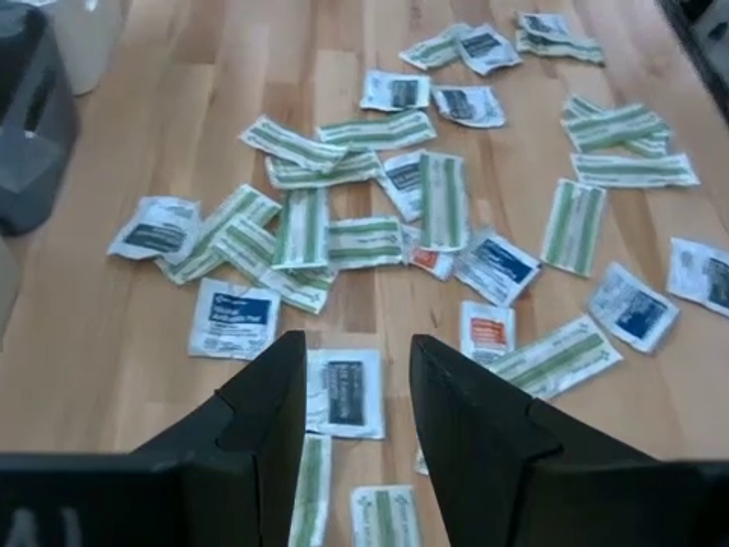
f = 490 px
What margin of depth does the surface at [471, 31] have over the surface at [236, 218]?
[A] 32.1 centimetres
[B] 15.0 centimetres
B
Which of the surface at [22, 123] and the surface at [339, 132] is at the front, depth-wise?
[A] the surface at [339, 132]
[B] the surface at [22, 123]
B
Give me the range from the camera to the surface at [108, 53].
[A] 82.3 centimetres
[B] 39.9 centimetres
B
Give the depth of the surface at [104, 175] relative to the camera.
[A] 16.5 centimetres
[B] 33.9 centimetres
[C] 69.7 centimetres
B
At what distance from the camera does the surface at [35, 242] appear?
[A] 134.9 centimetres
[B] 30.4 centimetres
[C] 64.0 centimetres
B
